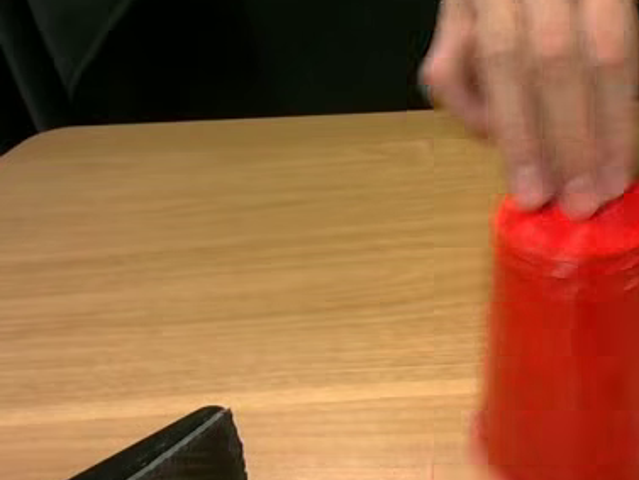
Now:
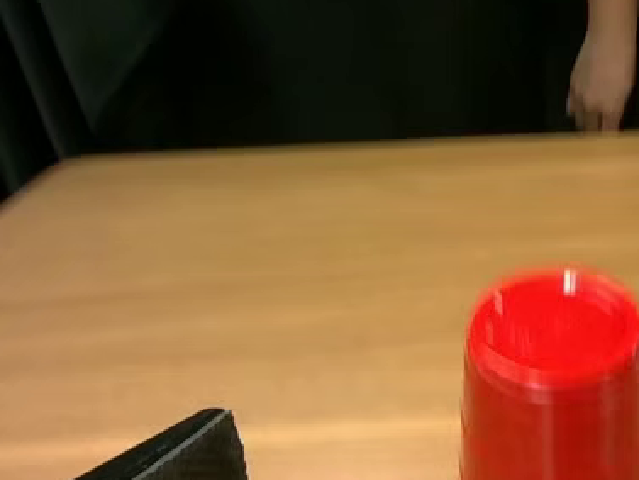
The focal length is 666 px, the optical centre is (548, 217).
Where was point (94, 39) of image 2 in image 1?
[72, 5]
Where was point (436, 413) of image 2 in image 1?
[427, 377]
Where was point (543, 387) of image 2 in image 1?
moved
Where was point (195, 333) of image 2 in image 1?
[170, 297]
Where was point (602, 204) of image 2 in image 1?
hidden
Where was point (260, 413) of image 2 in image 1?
[236, 377]
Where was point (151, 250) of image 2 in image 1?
[127, 215]
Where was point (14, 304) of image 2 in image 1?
out of view
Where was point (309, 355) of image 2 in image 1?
[291, 319]
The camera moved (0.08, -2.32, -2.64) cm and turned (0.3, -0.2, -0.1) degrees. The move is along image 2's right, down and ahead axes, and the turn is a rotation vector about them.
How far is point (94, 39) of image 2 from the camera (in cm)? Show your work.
In image 1: (72, 5)
Lens distortion: too large to triangulate
Estimated depth ≈ 67.5 cm
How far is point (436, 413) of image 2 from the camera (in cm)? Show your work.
In image 1: (427, 377)
Lens distortion: small
Corrected for the turn = (427, 377) rotated by (-0.3, 0.2, 0.1) degrees = (429, 380)
Disparity in y = 380 - 413 = -33 px
Pixels from centre = 380 - 217 = 163 px
Depth = (focal length * move down - pixels from centre * move ahead) / disparity = (666 * (-2.32) - 163 * (-2.64)) / (-33) = (-1545.12 - (-430.32)) / (-33) = -1114.8 / (-33) = 33.8 cm
